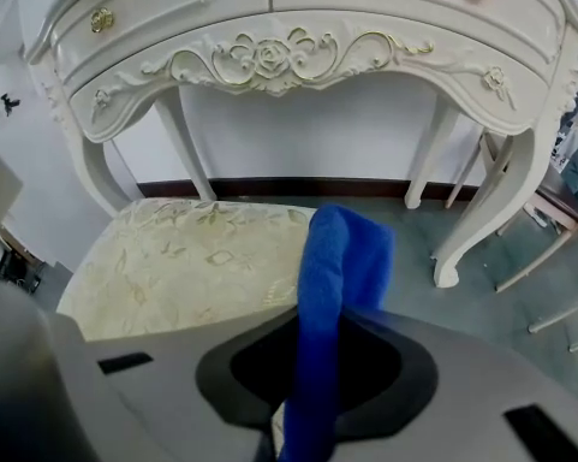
Operator: What's nearer the camera in this picture, the point at [468, 146] or the seat at [185, 261]? Tell me briefly.
Robot: Looks like the seat at [185, 261].
Operator: From the camera's point of view, which is nearer: the point at [185, 229] or the point at [171, 296]? Tell me briefly.
Robot: The point at [171, 296], I think.
Operator: What's the z-distance of the point at [350, 142] from the camera? Round it. Answer in a sentence.
Robot: It's 24 inches away.
